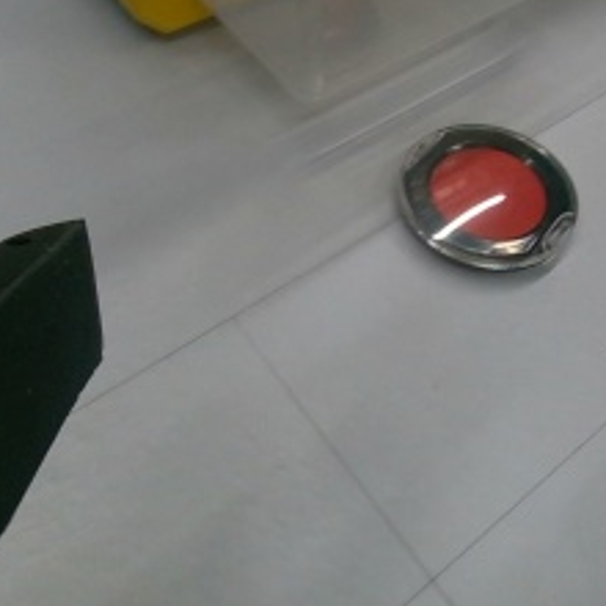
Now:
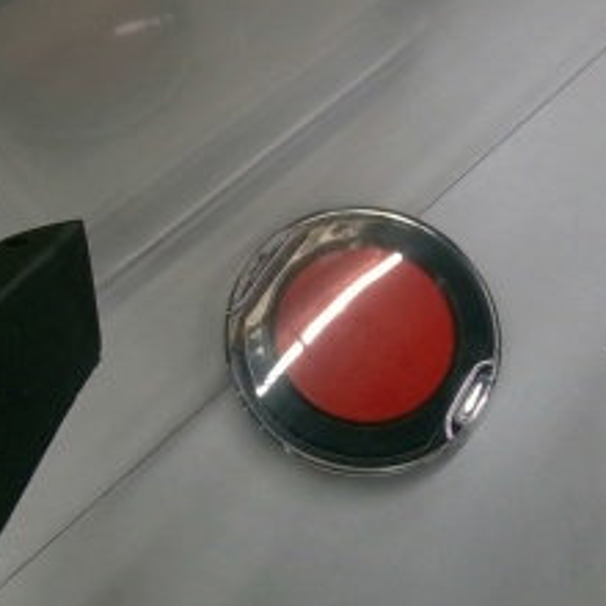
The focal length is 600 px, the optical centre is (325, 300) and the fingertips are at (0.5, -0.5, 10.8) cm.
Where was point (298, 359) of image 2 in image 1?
[444, 200]
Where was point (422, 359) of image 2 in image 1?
[525, 211]
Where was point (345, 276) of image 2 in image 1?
[476, 163]
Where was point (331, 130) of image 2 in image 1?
[465, 94]
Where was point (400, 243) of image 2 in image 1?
[514, 150]
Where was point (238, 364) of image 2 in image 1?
[405, 198]
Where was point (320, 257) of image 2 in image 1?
[461, 151]
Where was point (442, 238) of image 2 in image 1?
[542, 150]
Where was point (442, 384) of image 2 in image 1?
[537, 225]
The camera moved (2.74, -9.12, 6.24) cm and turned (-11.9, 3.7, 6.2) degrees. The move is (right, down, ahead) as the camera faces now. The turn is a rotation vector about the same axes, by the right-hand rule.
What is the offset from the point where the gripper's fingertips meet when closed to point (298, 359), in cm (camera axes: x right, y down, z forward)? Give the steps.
Same point in image 1: (444, 200)
Lens distortion: small
Corrected for the turn = (444, 200) rotated by (11.9, -3.7, -6.2) degrees = (391, 56)
Shift in y = 56 − 359 = -303 px
Pixels from centre = 56 − 300 = -244 px
Depth = (focal length × move down − pixels from centre × move ahead) / shift = (600 × (-9.12) − (-244) × 6.24) / (-303) = (-5472 − (-1522.56)) / (-303) = -3949.44 / (-303) = 13.0 cm
Right of the camera = (x − centre x) × depth / focal length = (298 − 325) × 13.0 / 600 = -0.6 cm
Down from the camera = (y − centre y) × depth / focal length = (359 − 300) × 13.0 / 600 = 1.3 cm
Offset = (right, down, depth) − fingertips = (-0.6, 1.3, 13.0) − (0.5, -0.5, 10.8) = (-1.1, 1.8, 2.2) cm
Would closing now pinch that exact spot? no
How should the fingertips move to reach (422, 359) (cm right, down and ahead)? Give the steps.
Same point in image 1: (525, 211)
Lens distortion: small
Corrected for the turn = (525, 211) rotated by (11.9, -3.7, -6.2) degrees = (475, 61)
Shift in y = 61 − 359 = -298 px
Pixels from centre = 61 − 300 = -239 px
Depth = (focal length × move down − pixels from centre × move ahead) / shift = (600 × (-9.12) − (-239) × 6.24) / (-298) = (-5472 − (-1491.36)) / (-298) = -3980.64 / (-298) = 13.4 cm
Right of the camera = (x − centre x) × depth / focal length = (422 − 325) × 13.4 / 600 = 2.2 cm
Down from the camera = (y − centre y) × depth / focal length = (359 − 300) × 13.4 / 600 = 1.3 cm
Offset = (right, down, depth) − fingertips = (2.2, 1.3, 13.4) − (0.5, -0.5, 10.8) = (1.7, 1.8, 2.6) cm
Would closing now pinch that exact spot? no
